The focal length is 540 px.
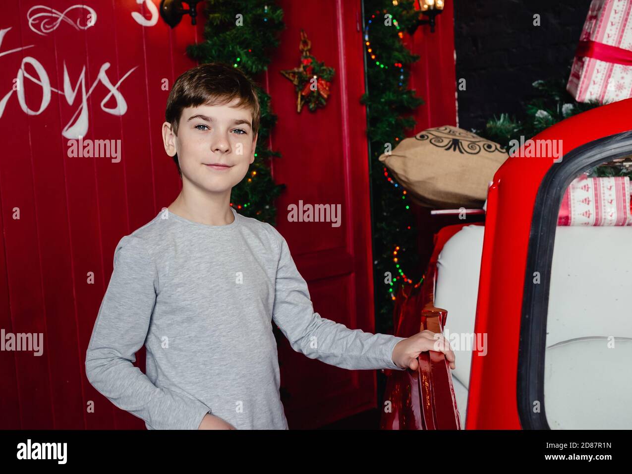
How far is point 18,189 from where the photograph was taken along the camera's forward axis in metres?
2.10

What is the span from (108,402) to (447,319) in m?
1.53

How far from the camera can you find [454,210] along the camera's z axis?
2240 mm

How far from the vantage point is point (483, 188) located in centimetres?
225

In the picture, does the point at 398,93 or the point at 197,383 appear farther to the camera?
the point at 398,93

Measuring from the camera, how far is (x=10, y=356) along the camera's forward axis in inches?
82.4

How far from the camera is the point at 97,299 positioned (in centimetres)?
230

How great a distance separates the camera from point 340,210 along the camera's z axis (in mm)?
3299

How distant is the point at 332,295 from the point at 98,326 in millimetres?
2238

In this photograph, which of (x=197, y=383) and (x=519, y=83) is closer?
(x=197, y=383)

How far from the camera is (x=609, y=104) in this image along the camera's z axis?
981 millimetres

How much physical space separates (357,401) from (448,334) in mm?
2067

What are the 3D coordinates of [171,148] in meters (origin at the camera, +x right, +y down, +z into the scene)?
(-0.35, -0.21, 1.30)

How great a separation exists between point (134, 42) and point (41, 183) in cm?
74

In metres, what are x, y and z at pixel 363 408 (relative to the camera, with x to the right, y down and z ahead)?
(0.30, 1.10, 3.49)

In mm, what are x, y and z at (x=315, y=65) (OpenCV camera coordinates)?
(-5, -956, 3031)

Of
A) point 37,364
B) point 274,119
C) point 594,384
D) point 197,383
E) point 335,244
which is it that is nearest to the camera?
point 594,384

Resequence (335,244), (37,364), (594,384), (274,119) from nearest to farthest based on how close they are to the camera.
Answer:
(594,384), (37,364), (274,119), (335,244)

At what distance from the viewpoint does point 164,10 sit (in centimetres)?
245

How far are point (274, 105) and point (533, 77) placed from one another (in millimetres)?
1886

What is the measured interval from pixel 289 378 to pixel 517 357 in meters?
2.25

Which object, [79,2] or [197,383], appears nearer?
[197,383]

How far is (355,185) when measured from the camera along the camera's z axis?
3.36 m
